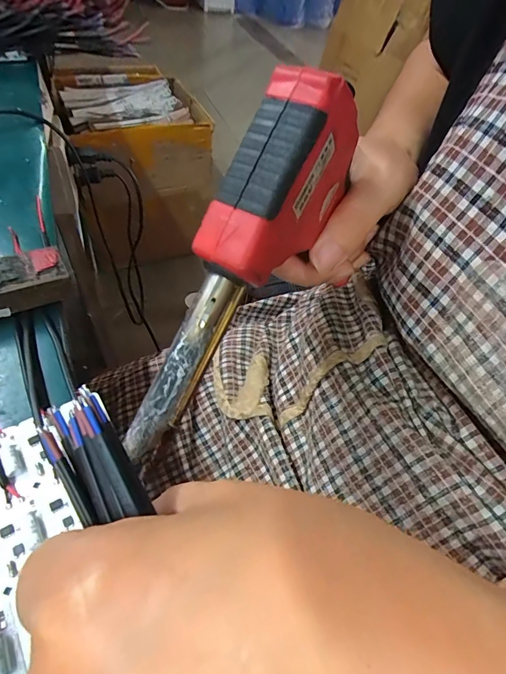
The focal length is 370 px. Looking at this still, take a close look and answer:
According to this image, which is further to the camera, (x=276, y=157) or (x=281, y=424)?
(x=281, y=424)

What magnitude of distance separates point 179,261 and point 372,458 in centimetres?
120.0

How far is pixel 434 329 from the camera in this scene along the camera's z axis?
0.603 ft

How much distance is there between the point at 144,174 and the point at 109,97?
9.13 inches

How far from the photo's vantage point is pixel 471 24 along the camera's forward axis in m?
0.276

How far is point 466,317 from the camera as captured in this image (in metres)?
0.169

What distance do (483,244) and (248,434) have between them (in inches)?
7.42

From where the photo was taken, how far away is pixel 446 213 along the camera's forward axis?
0.173 meters

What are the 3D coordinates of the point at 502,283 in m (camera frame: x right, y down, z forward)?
(0.101, -0.022, 0.152)

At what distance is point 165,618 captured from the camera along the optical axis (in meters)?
0.073

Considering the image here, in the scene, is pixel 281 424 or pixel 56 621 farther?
pixel 281 424

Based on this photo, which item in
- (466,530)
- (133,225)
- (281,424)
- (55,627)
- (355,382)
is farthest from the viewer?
(133,225)

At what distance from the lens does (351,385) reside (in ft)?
0.739

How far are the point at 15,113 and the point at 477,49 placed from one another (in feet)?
1.346

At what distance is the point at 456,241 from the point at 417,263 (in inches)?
0.84

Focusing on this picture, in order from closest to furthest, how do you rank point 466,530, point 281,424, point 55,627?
1. point 55,627
2. point 466,530
3. point 281,424

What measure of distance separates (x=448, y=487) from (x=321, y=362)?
0.327ft

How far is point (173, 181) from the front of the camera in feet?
3.654

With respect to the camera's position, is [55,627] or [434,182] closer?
[55,627]

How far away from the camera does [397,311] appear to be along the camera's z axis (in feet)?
0.675

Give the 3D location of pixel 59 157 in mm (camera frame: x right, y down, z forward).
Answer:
(-220, -203, 423)

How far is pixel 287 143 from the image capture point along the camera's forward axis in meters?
0.133

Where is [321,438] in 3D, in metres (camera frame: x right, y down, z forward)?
(0.043, 0.064, 0.235)
